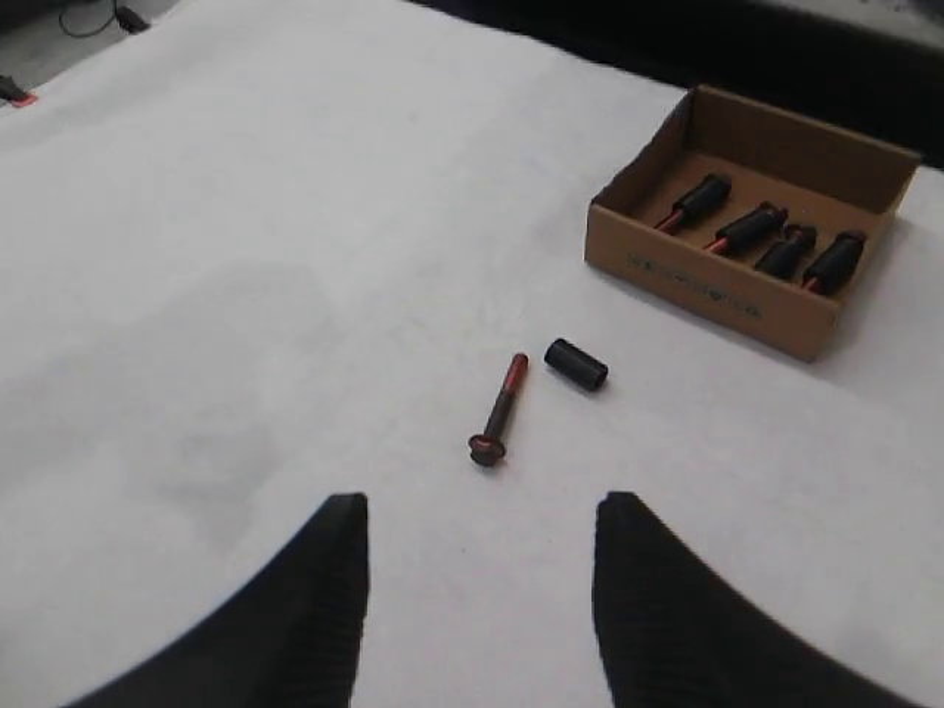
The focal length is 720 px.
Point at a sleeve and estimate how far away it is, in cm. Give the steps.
Location: (575, 368)
Edges: (547, 348), (604, 383)
Size in the image = √((604 - 547)² + (383 - 348)²) = 67 px
Actual size ≈ 3.6 cm
Distance from the camera = focal length · actual size / size in the image = 720 · 3.6 / 67 = 38.7 cm
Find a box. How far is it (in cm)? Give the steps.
Location: (710, 288)
Edges: (634, 158), (870, 262)
Size in the image = √((870 - 634)² + (262 - 158)²) = 258 px
Actual size ≈ 14.8 cm
Distance from the camera = focal length · actual size / size in the image = 720 · 14.8 / 258 = 41.3 cm
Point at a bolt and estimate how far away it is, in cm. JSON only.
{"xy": [500, 409], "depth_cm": 37.6}
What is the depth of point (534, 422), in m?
0.380
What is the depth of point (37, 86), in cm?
59.7
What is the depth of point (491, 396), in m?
0.392
